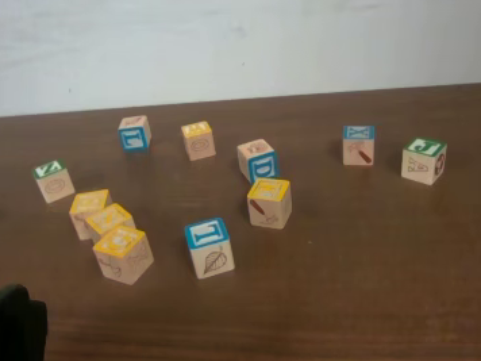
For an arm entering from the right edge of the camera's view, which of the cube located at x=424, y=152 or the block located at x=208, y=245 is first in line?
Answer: The cube.
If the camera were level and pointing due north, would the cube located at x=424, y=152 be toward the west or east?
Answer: East.
